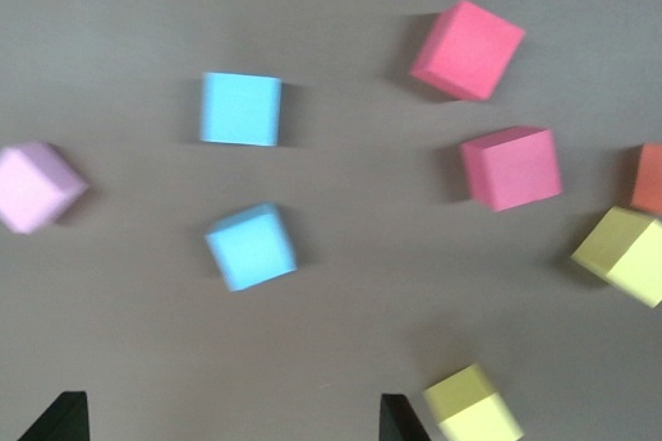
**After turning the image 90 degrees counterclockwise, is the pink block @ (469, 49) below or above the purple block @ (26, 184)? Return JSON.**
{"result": "above"}

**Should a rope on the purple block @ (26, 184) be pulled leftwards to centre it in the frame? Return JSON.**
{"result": "no"}

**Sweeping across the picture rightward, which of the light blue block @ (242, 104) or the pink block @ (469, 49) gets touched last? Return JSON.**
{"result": "the pink block"}

